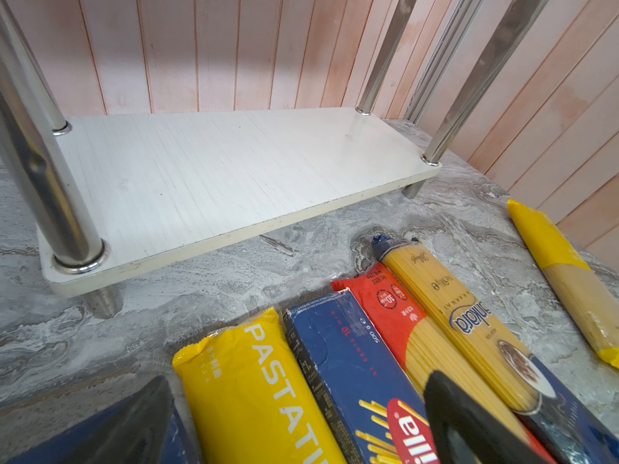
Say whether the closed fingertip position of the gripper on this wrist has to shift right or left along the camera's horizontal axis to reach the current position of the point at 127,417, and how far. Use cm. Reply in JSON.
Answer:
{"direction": "left", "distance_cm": 4.4}

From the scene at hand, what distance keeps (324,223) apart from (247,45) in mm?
333

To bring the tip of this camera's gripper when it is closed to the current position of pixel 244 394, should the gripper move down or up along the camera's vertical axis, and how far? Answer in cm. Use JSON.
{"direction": "down", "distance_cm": 5.1}

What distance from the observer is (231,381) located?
17.6 centimetres

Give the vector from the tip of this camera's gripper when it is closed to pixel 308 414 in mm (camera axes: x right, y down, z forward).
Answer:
(4, 66, 85)

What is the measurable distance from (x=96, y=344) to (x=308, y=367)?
162mm

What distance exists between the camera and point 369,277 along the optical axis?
0.909 feet

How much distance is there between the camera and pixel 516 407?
0.23m

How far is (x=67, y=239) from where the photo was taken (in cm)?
14.3

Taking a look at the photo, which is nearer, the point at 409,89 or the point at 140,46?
the point at 140,46

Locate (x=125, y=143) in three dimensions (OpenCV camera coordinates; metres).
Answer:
(-0.182, -0.081, 0.251)

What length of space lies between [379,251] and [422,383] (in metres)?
0.14

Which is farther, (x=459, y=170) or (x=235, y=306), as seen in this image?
(x=459, y=170)

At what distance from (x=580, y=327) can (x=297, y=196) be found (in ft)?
1.36

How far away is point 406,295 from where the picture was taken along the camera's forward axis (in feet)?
0.91

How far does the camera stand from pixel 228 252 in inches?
11.02

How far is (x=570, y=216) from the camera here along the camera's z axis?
0.61 metres

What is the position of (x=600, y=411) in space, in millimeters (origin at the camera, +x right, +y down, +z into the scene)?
(311, 179, 287)

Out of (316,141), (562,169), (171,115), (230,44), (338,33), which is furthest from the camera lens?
(562,169)

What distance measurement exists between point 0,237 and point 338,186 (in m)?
0.33

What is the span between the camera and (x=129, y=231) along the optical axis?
0.614 ft

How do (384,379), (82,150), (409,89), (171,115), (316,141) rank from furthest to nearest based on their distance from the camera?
(409,89) → (316,141) → (171,115) → (82,150) → (384,379)

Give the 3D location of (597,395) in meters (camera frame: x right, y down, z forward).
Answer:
(0.320, 0.171, 0.299)

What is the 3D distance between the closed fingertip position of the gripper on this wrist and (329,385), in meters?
0.11

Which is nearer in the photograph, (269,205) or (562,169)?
(269,205)

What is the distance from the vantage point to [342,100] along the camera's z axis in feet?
2.13

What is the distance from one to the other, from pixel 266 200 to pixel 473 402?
21.3cm
